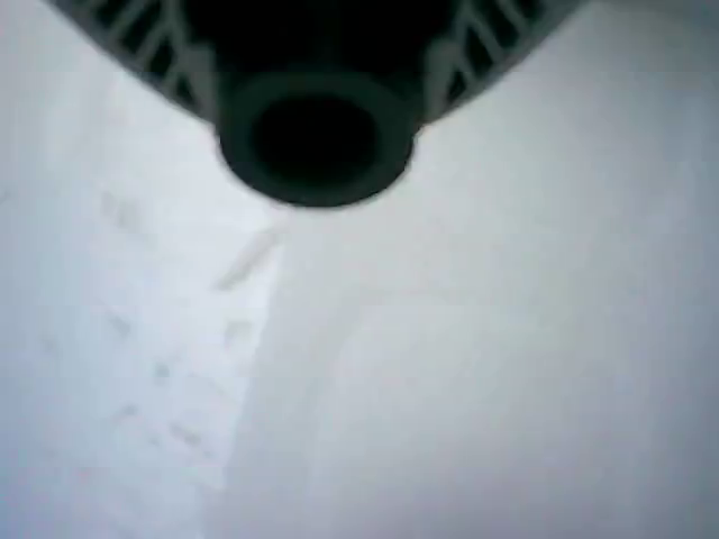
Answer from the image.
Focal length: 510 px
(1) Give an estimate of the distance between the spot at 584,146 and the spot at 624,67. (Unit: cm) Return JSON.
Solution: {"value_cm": 3.2}
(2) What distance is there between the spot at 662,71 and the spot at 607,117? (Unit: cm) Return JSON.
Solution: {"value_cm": 2.6}
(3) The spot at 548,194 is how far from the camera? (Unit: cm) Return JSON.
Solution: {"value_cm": 21.6}
